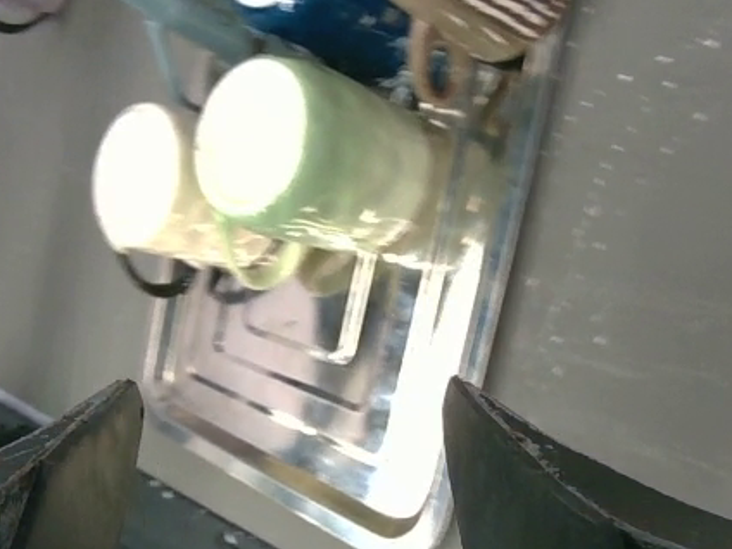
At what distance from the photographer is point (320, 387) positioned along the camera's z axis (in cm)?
38.3

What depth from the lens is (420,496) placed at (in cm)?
33.5

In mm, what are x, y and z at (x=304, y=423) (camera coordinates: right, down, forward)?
(-36, 86, 387)

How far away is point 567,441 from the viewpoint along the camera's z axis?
0.973ft

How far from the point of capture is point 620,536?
73mm

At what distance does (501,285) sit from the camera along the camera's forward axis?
0.315m

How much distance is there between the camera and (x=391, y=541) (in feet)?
1.096

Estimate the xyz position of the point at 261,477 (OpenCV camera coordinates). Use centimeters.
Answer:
(-6.2, 12.0, 39.1)

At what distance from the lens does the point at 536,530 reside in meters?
0.093

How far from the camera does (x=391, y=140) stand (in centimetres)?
32.4

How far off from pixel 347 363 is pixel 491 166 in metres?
0.129

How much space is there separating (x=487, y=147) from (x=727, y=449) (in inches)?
6.49

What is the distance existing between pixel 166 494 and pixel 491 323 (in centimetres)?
27.5

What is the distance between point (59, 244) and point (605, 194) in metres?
0.475

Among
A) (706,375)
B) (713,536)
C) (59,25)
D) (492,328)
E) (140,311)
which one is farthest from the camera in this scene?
(59,25)

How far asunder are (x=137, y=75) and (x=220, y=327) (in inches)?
9.15

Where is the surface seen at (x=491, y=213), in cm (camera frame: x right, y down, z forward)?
(5.8, -2.9, 32.6)

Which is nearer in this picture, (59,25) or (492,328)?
(492,328)

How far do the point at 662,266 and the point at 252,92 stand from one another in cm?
19.0

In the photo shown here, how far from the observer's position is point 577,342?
0.978 feet

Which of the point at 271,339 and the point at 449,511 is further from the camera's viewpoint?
the point at 271,339

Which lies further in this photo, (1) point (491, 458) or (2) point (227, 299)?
(2) point (227, 299)

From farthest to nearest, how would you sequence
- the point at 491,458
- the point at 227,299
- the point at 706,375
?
the point at 227,299, the point at 706,375, the point at 491,458
